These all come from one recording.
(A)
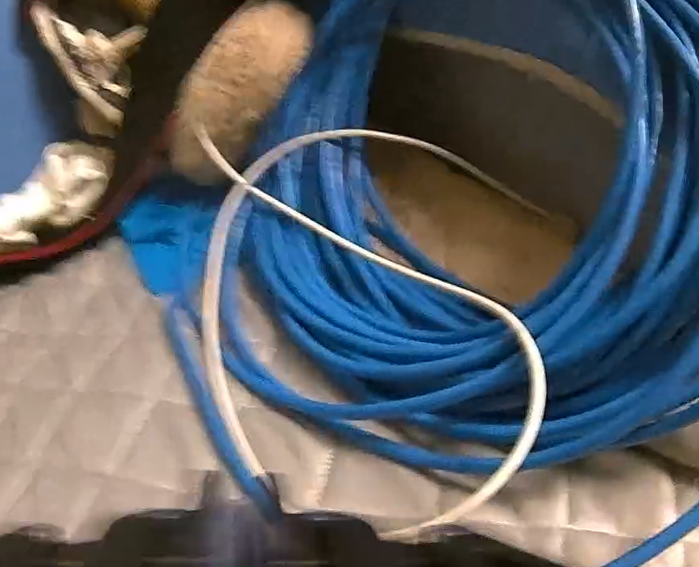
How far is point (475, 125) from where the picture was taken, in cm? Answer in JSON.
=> {"answer_cm": 29.9}
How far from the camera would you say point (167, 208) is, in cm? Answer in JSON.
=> {"answer_cm": 37.1}
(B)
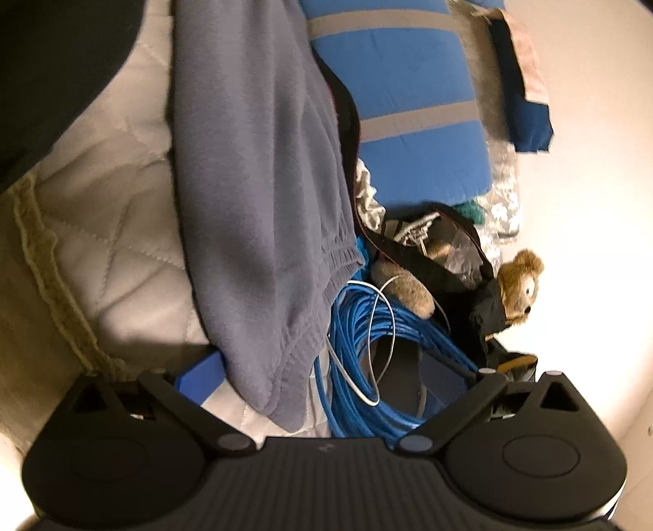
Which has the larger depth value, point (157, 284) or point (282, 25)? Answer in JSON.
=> {"answer": "point (282, 25)"}
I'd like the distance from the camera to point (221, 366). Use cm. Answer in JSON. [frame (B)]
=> {"answer_cm": 13.7}
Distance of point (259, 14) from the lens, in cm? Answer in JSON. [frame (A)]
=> {"answer_cm": 32.2}
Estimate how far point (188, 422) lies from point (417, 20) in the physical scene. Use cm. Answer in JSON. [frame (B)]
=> {"answer_cm": 68.9}
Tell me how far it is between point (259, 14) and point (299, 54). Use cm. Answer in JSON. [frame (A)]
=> {"answer_cm": 3.7}
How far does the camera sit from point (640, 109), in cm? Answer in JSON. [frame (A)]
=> {"answer_cm": 18.1}
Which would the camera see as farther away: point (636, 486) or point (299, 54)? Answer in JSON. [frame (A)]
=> {"answer": "point (299, 54)"}
